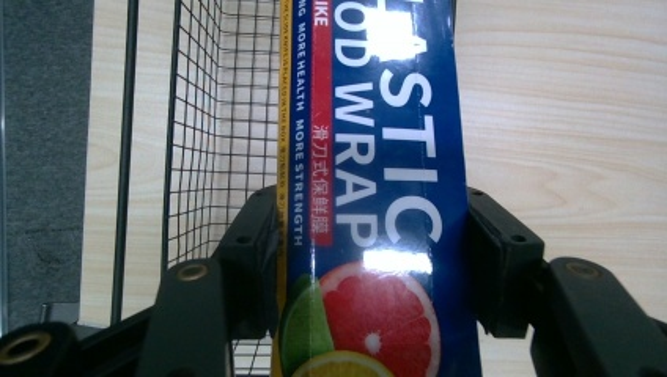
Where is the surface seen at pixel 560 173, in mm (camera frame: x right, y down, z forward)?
(180, -12, 269)

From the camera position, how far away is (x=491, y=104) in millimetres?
265

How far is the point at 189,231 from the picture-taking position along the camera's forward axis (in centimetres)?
25.4

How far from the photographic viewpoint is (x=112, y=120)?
0.821 feet

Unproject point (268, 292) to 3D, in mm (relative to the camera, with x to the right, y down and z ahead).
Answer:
(-15, 23, 75)

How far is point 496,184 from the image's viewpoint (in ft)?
0.876

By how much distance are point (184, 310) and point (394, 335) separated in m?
0.044

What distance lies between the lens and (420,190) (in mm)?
84

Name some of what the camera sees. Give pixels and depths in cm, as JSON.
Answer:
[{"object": "plastic wrap box", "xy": [378, 195], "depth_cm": 8.2}]

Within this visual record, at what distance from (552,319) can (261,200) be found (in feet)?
0.230

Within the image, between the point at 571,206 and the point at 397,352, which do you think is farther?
the point at 571,206

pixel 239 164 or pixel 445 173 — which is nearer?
pixel 445 173

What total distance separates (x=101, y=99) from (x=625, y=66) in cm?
40.3

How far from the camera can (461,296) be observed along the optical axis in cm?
8.0

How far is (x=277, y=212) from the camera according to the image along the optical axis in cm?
8.6

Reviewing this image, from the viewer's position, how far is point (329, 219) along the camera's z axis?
0.080 m

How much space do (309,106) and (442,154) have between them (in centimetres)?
3.6

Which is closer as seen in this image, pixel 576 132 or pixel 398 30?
pixel 398 30
